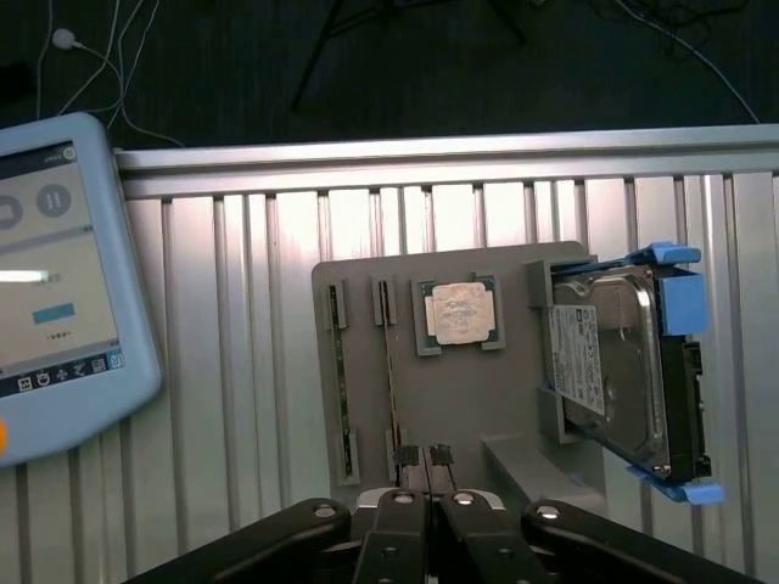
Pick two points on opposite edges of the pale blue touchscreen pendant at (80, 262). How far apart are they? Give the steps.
Actual span: about 23.0 cm
Opposite edges: (80, 113), (80, 442)
Span in the image = 442 - 113 = 329 px
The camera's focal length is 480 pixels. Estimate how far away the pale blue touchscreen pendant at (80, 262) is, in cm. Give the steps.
Depth = focal length * actual span / span in the image = 480 * 23.0 / 329 = 33.6 cm
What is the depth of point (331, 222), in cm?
36.9
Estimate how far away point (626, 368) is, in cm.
23.7
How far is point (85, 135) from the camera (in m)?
0.337
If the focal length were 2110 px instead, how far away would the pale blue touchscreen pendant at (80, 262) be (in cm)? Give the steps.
Depth = focal length * actual span / span in the image = 2110 * 23.0 / 329 = 147.5 cm
